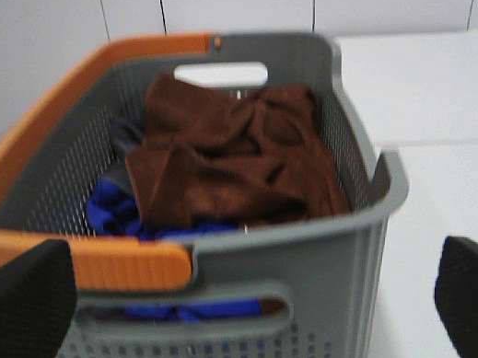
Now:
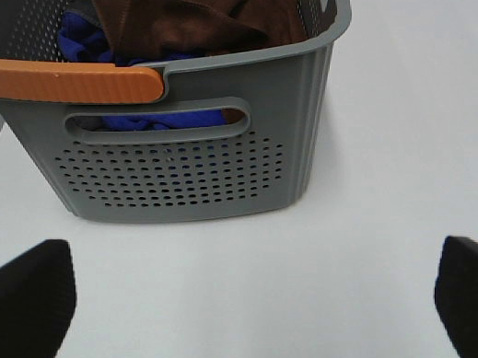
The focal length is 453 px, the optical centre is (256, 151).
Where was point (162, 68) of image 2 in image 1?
[191, 248]
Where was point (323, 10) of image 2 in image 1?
[370, 178]
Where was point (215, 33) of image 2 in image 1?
[251, 201]
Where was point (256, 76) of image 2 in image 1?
[302, 258]
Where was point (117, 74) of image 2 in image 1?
[139, 255]
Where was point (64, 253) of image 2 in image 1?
on the gripper
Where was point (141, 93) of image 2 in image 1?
[165, 278]
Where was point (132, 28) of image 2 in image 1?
[163, 195]
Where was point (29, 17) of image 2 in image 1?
[59, 186]
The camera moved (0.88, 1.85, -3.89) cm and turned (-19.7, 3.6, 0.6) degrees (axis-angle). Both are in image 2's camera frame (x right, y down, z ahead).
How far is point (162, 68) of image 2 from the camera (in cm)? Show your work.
Match in image 1: (191, 248)
Lens distortion: small
With the camera's turn undone = (191, 248) rotated by (19.7, -3.6, -0.6) degrees = (163, 91)
Disparity in y = 91 - 68 = 23 px
Pixels from centre = 91 - 151 = -60 px
Depth = (focal length · move down - pixels from centre · move ahead) / disparity = (453 · 1.85 - (-60) · (-3.89)) / 23 = (838.05 - 233.4) / 23 = 604.65 / 23 = 26.3 cm
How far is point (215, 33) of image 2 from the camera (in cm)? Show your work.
Match in image 1: (251, 201)
Lens distortion: small
With the camera's turn undone = (251, 201) rotated by (19.7, -3.6, -0.6) degrees = (221, 43)
Disparity in y = 43 - 33 = 10 px
Pixels from centre = 43 - 151 = -108 px
Depth = (focal length · move down - pixels from centre · move ahead) / disparity = (453 · 1.85 - (-108) · (-3.89)) / 10 = (838.05 - 420.12) / 10 = 417.93 / 10 = 41.8 cm
